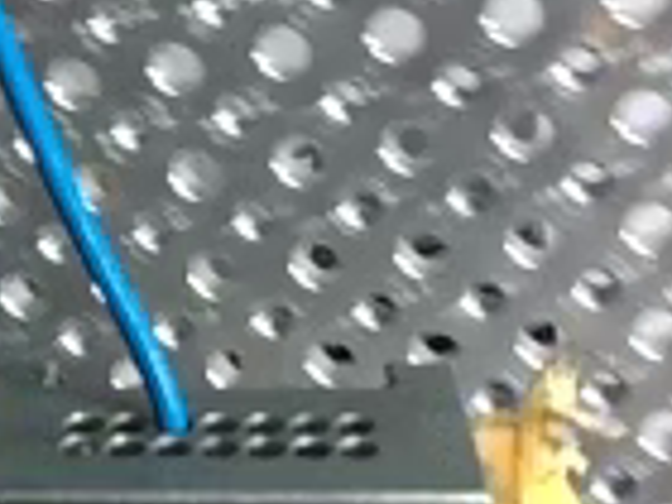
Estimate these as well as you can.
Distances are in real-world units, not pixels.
dist the spot at pixel 554,357 to the spot at pixel 141,261?
Answer:
about 8.0 centimeters
Estimate how far from the lens the spot at pixel 453,50 is.
Answer:
about 25.5 centimeters
Please report the distance between the lens and the spot at pixel 36,189.
Answer:
about 27.6 centimeters
Along the viewing direction, how far away is the spot at pixel 141,261?
Answer:
about 27.7 centimeters
how far away is the spot at pixel 338,333 from the camera in this shot
Answer:
about 27.5 centimeters
Checking: how far is the spot at pixel 554,357 from my camera right now?
Answer:
about 27.1 centimeters
Check whether the distance from the camera to the spot at pixel 535,295 exceeds 20 centimeters. Answer yes or no.
Answer:
yes
